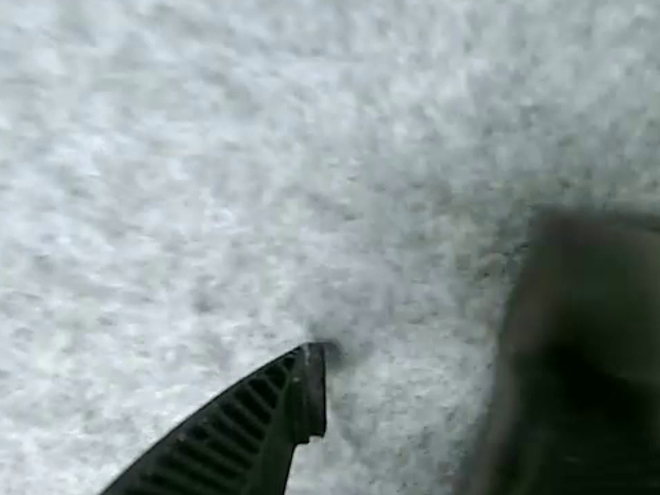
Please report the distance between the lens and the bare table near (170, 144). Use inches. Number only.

4.5

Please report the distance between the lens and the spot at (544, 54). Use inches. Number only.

4.2

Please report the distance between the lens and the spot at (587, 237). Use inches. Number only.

4.6

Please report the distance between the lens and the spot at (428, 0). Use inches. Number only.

4.0

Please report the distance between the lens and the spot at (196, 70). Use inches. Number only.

4.3

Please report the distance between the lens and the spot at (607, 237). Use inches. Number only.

4.5

